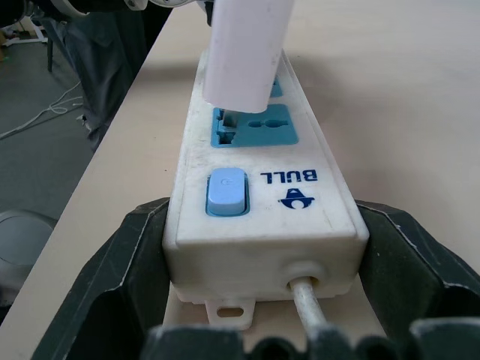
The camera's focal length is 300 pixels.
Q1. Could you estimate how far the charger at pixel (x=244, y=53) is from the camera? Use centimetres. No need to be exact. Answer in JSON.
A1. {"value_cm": 8}

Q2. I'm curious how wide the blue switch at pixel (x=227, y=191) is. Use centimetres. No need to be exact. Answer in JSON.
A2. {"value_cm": 1}

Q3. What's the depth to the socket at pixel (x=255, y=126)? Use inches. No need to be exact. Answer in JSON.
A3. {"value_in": 5}

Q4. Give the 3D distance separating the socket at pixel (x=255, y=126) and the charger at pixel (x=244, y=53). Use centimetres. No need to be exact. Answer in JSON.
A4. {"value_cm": 4}

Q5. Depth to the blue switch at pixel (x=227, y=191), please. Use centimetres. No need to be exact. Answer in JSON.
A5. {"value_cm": 8}

